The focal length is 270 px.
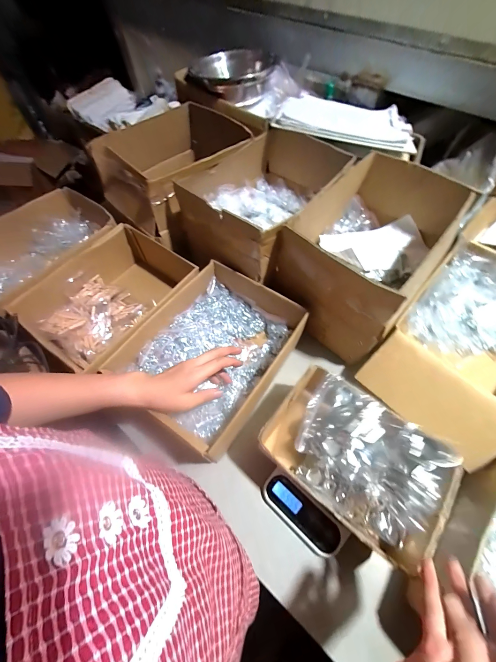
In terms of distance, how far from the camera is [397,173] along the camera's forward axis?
21.61 inches

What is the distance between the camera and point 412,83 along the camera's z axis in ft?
2.138

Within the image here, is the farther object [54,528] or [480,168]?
[480,168]

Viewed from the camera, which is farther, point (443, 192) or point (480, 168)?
point (480, 168)

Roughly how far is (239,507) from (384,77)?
1.006 metres

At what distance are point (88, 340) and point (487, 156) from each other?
1.013m

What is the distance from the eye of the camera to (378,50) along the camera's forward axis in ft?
2.073

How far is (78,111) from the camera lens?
1.093 m

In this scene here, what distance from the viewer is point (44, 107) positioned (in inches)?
76.60

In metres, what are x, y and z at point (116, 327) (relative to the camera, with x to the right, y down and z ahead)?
(-0.299, -0.009, 0.604)

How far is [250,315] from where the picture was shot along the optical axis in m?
0.602

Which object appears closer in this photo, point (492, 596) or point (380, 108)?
point (492, 596)

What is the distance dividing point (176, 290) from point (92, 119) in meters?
1.037

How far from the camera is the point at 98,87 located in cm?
110.9

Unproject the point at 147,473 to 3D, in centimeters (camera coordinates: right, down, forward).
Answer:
(-11.7, 16.7, 31.2)

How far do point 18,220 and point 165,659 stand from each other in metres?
0.886

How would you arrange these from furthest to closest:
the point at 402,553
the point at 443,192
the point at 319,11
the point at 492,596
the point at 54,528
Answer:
1. the point at 319,11
2. the point at 443,192
3. the point at 402,553
4. the point at 492,596
5. the point at 54,528

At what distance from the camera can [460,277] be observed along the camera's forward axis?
56.6 cm

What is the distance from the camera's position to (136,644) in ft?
0.567

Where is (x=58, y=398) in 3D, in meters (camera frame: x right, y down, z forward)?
(-0.263, 0.093, 0.370)

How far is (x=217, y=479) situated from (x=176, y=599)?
253mm

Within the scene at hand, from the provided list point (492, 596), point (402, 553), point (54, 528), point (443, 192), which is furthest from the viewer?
point (443, 192)

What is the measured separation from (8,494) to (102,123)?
1.346 m
